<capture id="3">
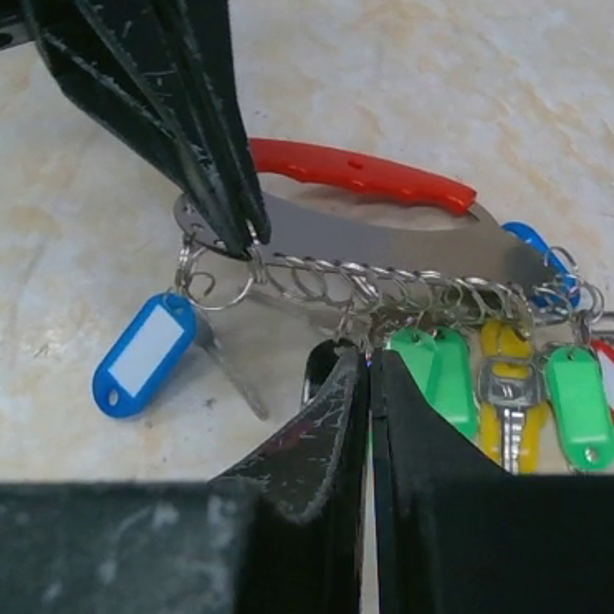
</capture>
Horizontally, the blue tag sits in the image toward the left.
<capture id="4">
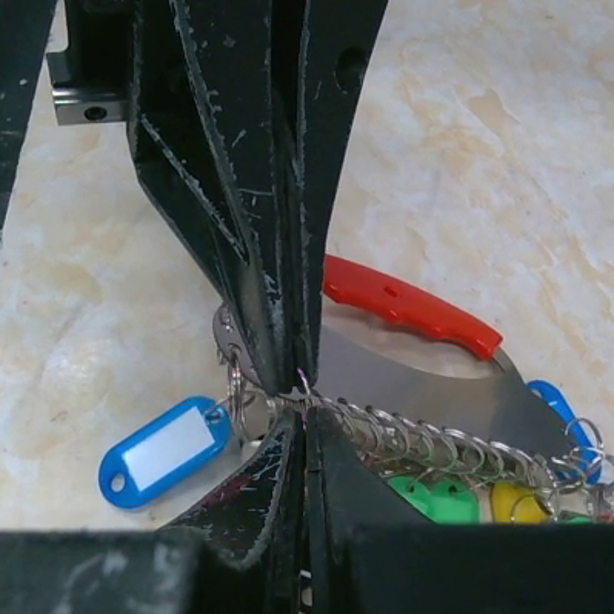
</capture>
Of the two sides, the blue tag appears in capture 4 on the right.
